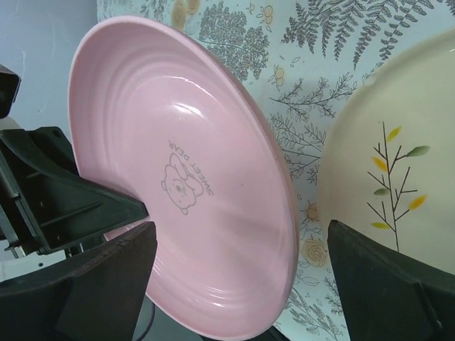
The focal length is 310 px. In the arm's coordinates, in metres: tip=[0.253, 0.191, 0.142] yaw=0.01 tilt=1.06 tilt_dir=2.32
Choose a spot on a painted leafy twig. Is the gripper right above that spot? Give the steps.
Painted leafy twig: pixel (389, 214)
Going straight down, the gripper lands at: (264, 222)
Error right in the image ≈ 0.016 m
Error up in the image ≈ -0.011 m, after correcting for the viewing angle (in raw pixels, the point is above the landing spot)
Image right, in the arm's axes = (cos(yaw), sin(yaw)) = (cos(0.01), sin(0.01)) = (1.000, 0.010)
Image up, in the arm's axes = (-sin(yaw), cos(yaw)) = (-0.010, 1.000)
Move = error right × image right + error up × image up = 0.016 × (1.000, 0.010) + (-0.011) × (-0.010, 1.000) = (0.016, -0.011) m
New position = tip + move = (0.253, 0.191) + (0.016, -0.011) = (0.269, 0.180) m
Length of the move = √(0.016² + (-0.011)²) = 0.019 m
Lined up (within 0.02 m)? 0.019 < 0.02, so yes
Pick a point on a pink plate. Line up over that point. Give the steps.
Pink plate: pixel (168, 131)
Going straight down, the gripper lands at: (264, 222)
Error right in the image ≈ -0.070 m
Error up in the image ≈ 0.048 m
Image right, in the arm's axes = (cos(yaw), sin(yaw)) = (cos(0.01), sin(0.01)) = (1.000, 0.010)
Image up, in the arm's axes = (-sin(yaw), cos(yaw)) = (-0.010, 1.000)
Move = error right × image right + error up × image up = -0.070 × (1.000, 0.010) + 0.048 × (-0.010, 1.000) = (-0.070, 0.047) m
New position = tip + move = (0.253, 0.191) + (-0.070, 0.047) = (0.183, 0.238) m
Length of the move = √((-0.070)² + 0.047²) = 0.084 m
Already lined up (within 0.02 m)? 0.084 ≥ 0.02, so no
